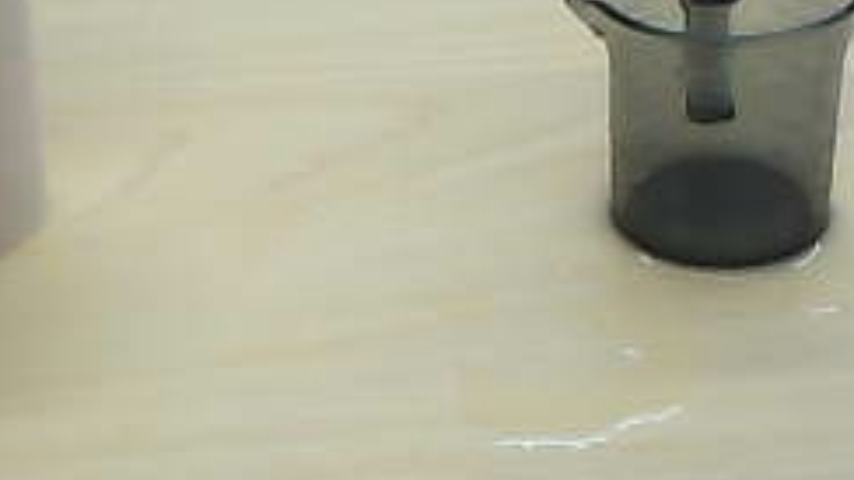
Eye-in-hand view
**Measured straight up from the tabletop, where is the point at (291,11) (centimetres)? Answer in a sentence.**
It's 0.0 cm up.

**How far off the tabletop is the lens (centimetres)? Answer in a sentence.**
The camera is at 21.8 cm.

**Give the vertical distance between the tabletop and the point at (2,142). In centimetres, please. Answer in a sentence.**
It's 3.0 cm up.

